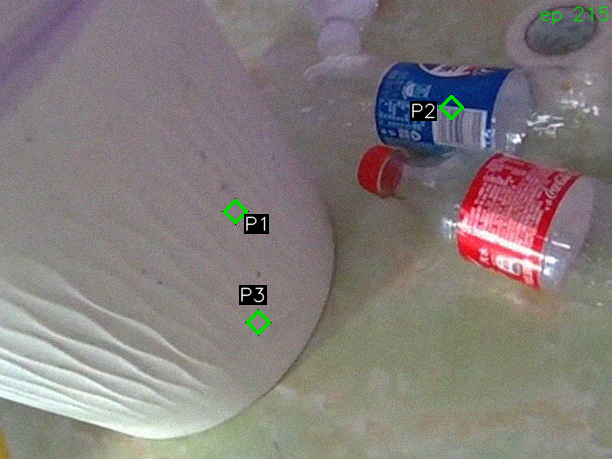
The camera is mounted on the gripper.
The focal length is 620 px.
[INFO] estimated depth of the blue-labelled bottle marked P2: 14.0 inches
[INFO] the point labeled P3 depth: 13.3 inches
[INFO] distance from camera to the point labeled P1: 11.6 inches
